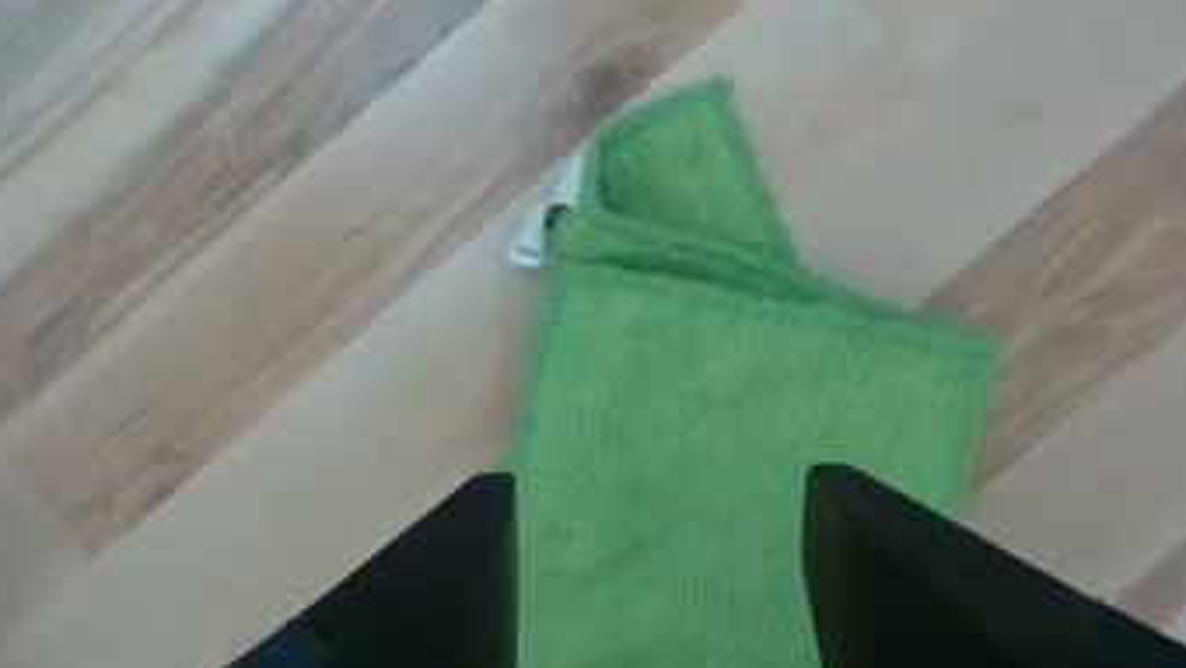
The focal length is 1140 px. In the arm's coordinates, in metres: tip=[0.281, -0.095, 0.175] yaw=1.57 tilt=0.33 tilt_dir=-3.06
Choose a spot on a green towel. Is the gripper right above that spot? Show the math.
Green towel: pixel (729, 375)
Spot straight below the gripper: (614, 388)
Error right in the picture ≈ 0.028 m
Error up in the picture ≈ 0.003 m
Picture right, in the arm's axes = (cos(yaw), sin(yaw)) = (cos(1.57), sin(1.57)) = (0.001, 1.000)
Picture up, in the arm's axes = (-sin(yaw), cos(yaw)) = (-1.000, 0.001)
Move = error right × picture right + error up × picture up = 0.028 × (0.001, 1.000) + 0.003 × (-1.000, 0.001) = (-0.003, 0.028) m
Goal = tip + move = (0.281, -0.095) + (-0.003, 0.028) = (0.278, -0.067) m
Distance to move = √((-0.003)² + 0.028²) = 0.028 m
Lined up (within 0.02 m)? 0.028 ≥ 0.02, so no
